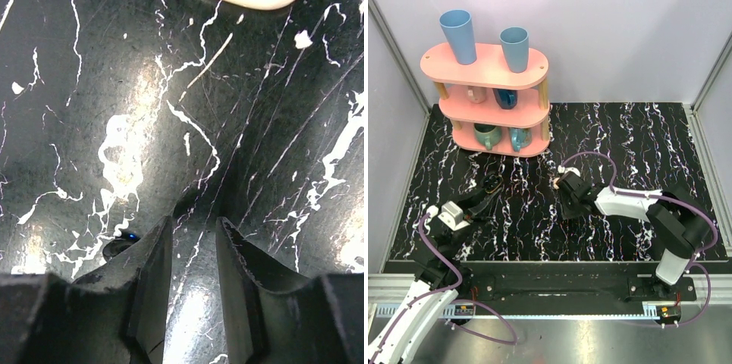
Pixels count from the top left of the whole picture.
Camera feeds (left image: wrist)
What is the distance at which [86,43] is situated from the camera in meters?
0.137

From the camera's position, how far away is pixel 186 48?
0.128 meters

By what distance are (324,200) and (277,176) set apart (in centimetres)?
2.5

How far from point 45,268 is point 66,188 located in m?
0.061

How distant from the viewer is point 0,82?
0.503 ft

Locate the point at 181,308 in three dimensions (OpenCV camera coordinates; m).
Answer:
(-0.001, 0.075, 0.176)

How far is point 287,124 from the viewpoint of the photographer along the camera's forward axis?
5.04 inches

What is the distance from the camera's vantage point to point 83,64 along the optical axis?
0.140 metres

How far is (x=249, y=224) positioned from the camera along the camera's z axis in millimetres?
148

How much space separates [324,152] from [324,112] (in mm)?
18

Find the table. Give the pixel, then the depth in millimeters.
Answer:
(64, 114), 151 millimeters

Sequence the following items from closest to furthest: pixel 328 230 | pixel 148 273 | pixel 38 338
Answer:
pixel 38 338, pixel 148 273, pixel 328 230

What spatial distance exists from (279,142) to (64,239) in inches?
5.21

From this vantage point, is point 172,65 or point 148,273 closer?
point 148,273

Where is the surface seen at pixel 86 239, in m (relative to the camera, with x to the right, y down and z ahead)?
(-0.055, 0.033, 0.174)

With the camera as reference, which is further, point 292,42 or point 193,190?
point 193,190

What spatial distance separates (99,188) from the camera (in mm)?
161

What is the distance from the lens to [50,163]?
16.3 centimetres
